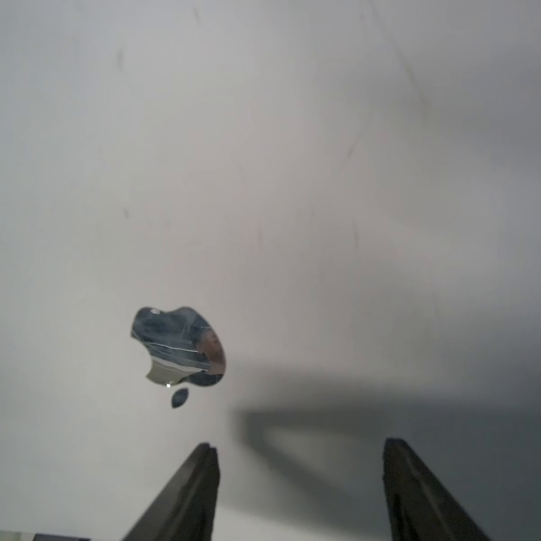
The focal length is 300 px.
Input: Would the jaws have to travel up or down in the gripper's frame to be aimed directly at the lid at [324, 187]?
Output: up
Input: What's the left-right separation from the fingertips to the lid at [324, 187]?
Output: right by 0.8cm
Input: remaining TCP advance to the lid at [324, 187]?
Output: 2.0cm
